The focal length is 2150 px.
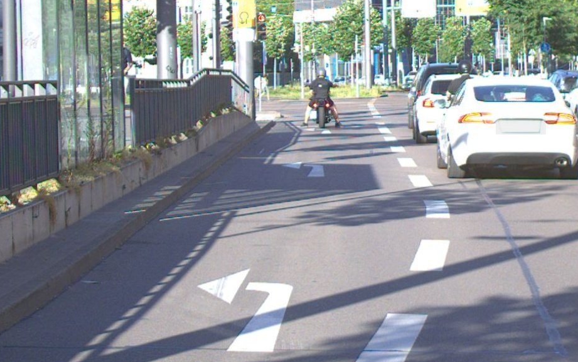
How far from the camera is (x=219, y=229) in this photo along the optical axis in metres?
20.5

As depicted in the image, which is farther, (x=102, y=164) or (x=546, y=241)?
(x=102, y=164)

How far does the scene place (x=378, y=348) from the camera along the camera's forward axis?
11966mm

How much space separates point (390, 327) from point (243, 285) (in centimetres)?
247

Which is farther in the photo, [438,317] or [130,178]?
[130,178]

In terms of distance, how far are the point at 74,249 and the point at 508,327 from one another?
4.77 m

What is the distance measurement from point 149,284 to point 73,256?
981 millimetres

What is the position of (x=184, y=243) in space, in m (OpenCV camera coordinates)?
(-0.92, 0.54, 18.93)

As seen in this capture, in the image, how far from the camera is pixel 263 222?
70.2 ft

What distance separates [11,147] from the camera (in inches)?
631

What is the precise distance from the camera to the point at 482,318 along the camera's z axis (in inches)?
530

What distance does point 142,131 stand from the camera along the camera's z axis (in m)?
23.6

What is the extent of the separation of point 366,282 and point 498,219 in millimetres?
6630

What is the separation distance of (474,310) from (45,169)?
16.2 feet

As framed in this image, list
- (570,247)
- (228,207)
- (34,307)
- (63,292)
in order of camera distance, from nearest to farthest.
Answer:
(34,307), (63,292), (570,247), (228,207)

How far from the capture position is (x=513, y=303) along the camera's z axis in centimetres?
1451

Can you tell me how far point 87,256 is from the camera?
16123 mm

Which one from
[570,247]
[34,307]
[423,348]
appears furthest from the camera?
[570,247]

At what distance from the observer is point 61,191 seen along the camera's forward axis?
1825 centimetres

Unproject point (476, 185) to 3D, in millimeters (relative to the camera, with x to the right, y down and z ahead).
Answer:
(2452, 58, 28115)

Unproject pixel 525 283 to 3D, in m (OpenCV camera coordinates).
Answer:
(1.74, 0.74, 15.79)

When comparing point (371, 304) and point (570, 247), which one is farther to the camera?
point (570, 247)

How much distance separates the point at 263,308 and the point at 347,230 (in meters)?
6.47
